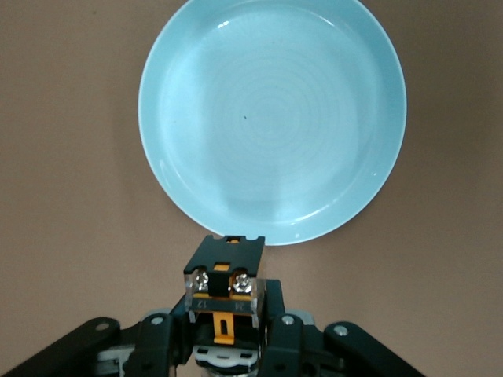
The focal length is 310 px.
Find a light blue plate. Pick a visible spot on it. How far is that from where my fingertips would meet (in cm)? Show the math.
Where the fingertips would meet: at (234, 306), depth ~ 16.4 cm
Light blue plate: at (271, 106), depth ~ 22.4 cm
Forward = object depth - fingertip depth = 22.4 - 16.4 = 6.0 cm
Right of the fingertips ~ 2.3 cm
Down from the fingertips ~ -12.5 cm
Straight-line distance = sqrt(forward**2 + right**2 + down**2) = sqrt(6.0**2 + 2.3**2 + (-12.5)**2) = 14.1 cm
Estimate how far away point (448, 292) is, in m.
0.25
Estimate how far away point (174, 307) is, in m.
0.13
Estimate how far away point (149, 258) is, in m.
0.24
